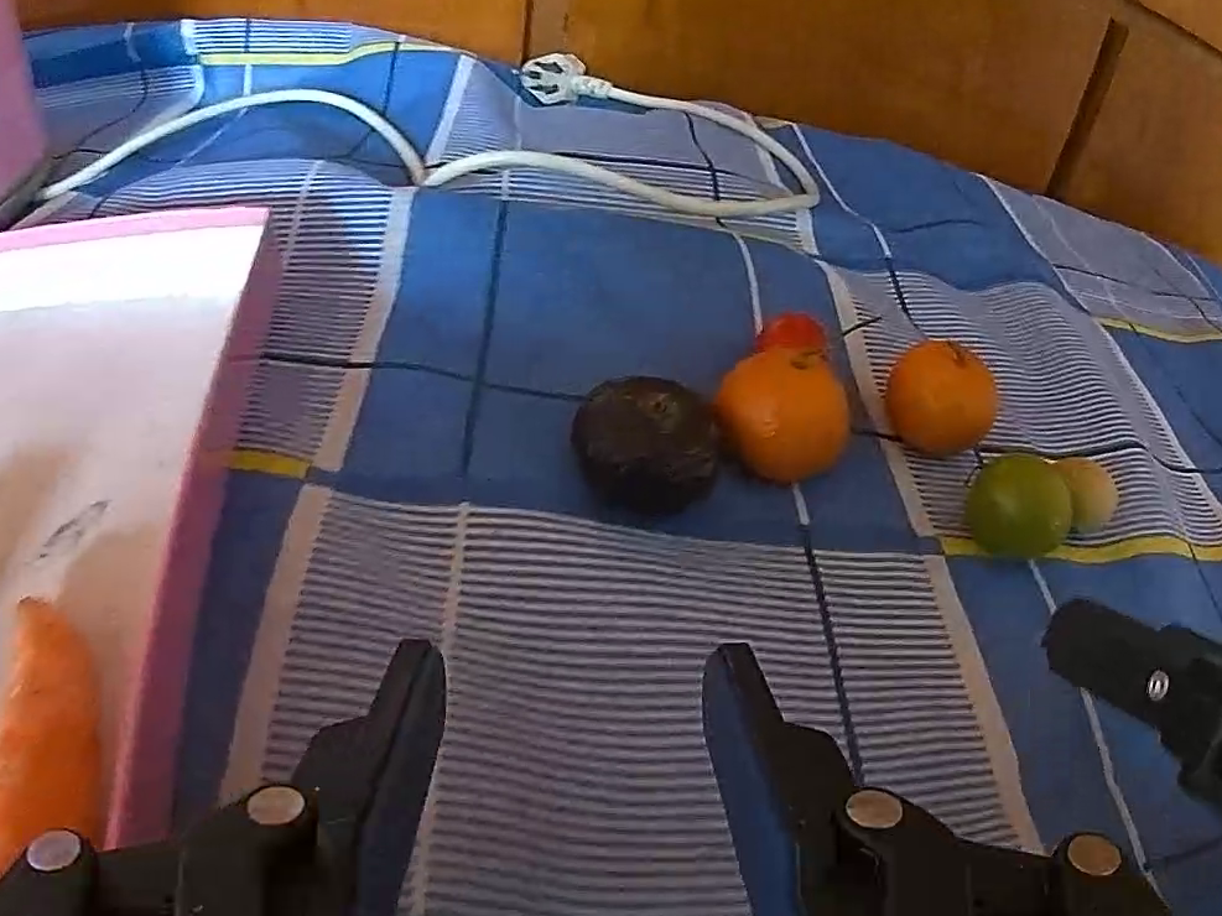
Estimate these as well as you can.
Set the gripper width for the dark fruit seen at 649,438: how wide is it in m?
about 0.038 m

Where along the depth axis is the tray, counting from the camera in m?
about 0.187 m

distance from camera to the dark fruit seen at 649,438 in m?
about 0.192 m

